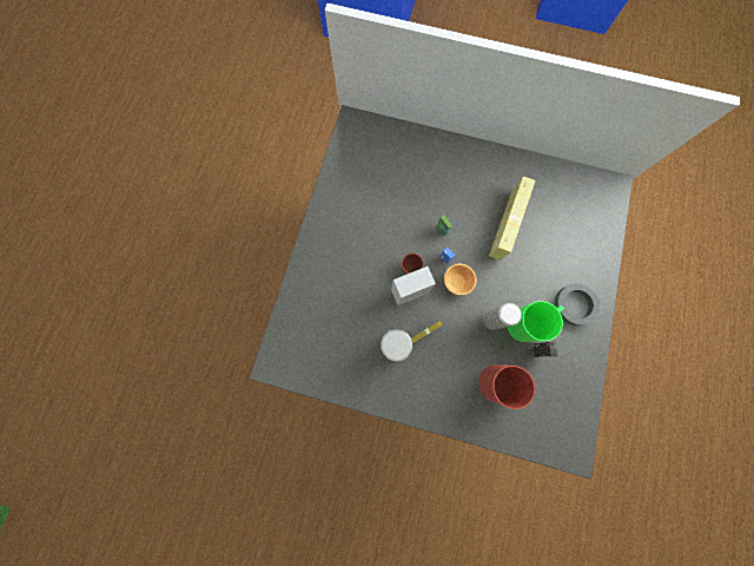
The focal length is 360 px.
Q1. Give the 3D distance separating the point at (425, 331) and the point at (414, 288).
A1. 13.0 centimeters

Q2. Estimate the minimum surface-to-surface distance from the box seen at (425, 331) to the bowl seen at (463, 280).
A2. 8.2 centimeters

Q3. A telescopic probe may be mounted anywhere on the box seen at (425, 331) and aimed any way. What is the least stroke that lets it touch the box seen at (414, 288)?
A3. 8.1 centimeters

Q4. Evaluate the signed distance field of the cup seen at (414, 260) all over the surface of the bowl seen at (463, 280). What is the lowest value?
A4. 6.1 centimeters

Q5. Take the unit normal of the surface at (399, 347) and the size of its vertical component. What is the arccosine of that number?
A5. 0 degrees

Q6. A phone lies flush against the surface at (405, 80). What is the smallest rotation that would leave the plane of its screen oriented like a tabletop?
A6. 90 degrees

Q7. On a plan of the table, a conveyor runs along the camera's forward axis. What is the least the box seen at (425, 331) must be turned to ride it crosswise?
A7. 31 degrees

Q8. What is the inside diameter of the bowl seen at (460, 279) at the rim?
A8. 7.7 centimeters

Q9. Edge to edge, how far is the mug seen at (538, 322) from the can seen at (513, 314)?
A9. 1.0 centimeters

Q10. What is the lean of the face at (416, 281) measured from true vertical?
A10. 90 degrees

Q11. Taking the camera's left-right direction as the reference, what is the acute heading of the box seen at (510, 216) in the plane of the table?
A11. 68 degrees

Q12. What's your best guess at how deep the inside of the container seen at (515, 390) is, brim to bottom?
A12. 11.3 centimeters

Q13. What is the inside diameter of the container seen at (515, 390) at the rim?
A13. 9.1 centimeters

